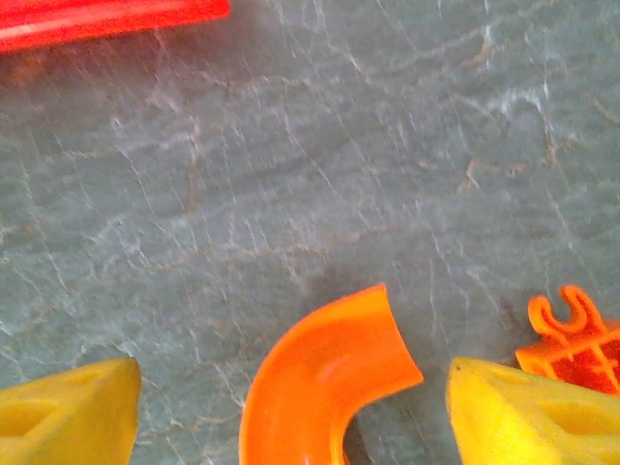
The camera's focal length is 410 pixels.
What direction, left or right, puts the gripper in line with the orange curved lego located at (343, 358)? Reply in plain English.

Right for the orange curved lego located at (343, 358).

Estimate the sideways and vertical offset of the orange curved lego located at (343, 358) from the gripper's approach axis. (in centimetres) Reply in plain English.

You'd move 1.6 cm to the right and 2.3 cm down.

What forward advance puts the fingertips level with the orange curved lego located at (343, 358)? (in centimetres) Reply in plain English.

Something like 3.0 cm.

